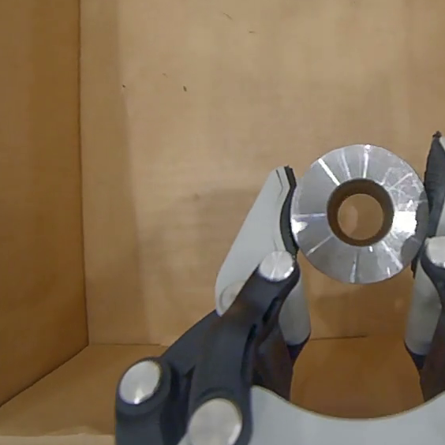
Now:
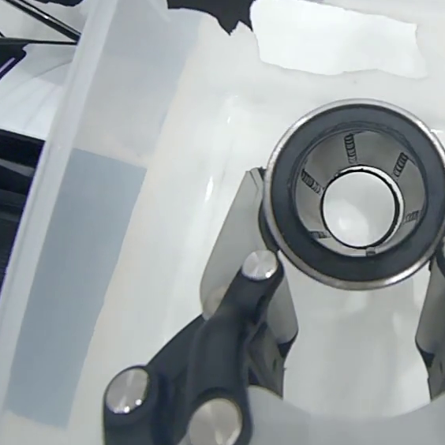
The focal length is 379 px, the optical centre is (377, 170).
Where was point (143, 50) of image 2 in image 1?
out of view
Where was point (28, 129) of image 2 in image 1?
out of view
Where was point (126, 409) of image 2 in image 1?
on the gripper
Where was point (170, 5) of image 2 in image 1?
out of view
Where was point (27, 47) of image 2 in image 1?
out of view
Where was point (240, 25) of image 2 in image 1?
out of view
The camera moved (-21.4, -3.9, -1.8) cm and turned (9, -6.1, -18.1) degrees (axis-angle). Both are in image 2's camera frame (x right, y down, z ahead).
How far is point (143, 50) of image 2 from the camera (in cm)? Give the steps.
Same point in image 1: out of view, so can't triangulate
Depth by eye: about 15.4 cm
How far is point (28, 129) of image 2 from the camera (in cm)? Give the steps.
Same point in image 1: out of view, so can't triangulate
Depth by eye: about 44.7 cm
